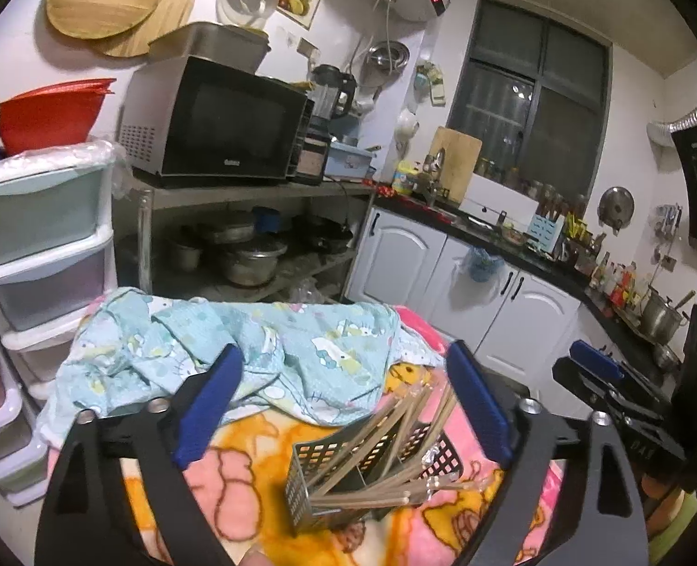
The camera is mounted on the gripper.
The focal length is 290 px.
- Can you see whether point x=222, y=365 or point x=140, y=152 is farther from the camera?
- Point x=140, y=152
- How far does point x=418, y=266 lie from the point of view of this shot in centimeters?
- About 145.7 centimetres
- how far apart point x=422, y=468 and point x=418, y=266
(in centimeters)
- About 133.6 centimetres
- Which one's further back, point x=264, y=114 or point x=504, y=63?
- Point x=504, y=63
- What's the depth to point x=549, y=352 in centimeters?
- About 124.6 centimetres
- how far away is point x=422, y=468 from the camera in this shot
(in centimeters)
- About 17.6 centimetres
